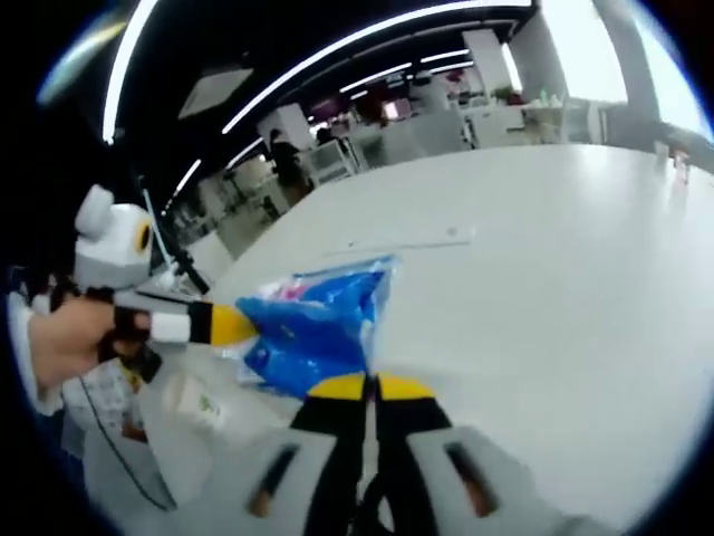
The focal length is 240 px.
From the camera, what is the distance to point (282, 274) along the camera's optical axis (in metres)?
0.50

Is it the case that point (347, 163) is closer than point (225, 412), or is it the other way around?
point (225, 412)

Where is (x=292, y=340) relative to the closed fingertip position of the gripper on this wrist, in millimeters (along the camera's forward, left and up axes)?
(26, 64, 7)

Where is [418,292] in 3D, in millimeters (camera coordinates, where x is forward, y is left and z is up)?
(302, -68, -28)

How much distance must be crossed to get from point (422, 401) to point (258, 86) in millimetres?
5108

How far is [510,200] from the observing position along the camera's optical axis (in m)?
0.38

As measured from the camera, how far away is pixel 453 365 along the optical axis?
20.3 cm

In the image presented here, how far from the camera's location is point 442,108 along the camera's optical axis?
6.190ft

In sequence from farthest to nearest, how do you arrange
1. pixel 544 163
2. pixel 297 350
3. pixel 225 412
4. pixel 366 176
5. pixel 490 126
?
pixel 490 126, pixel 366 176, pixel 544 163, pixel 225 412, pixel 297 350

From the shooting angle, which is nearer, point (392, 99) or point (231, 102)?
point (392, 99)

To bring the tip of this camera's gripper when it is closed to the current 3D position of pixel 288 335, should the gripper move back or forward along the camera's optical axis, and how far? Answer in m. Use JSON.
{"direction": "forward", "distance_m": 0.026}

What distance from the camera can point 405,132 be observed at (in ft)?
3.68

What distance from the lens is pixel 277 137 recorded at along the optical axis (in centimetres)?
288.2

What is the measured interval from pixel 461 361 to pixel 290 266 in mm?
420

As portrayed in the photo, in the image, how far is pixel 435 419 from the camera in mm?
71

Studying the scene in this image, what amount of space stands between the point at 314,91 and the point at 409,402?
19.852 feet

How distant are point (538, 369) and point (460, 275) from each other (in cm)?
16.4

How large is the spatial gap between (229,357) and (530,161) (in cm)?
86.7

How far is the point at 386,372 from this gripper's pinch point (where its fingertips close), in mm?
113

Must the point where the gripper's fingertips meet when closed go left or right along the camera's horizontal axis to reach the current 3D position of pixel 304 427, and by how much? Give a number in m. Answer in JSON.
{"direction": "left", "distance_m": 0.033}

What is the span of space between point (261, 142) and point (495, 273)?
19.433ft

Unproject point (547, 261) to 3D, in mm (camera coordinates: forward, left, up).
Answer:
(242, -237, 12)

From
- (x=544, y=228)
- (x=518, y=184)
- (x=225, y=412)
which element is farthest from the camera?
(x=518, y=184)

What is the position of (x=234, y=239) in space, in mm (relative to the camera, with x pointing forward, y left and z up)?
(4377, 2819, 667)

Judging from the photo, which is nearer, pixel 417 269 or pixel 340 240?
pixel 417 269

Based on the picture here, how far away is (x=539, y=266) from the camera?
24.3 cm

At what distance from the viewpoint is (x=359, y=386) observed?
0.317ft
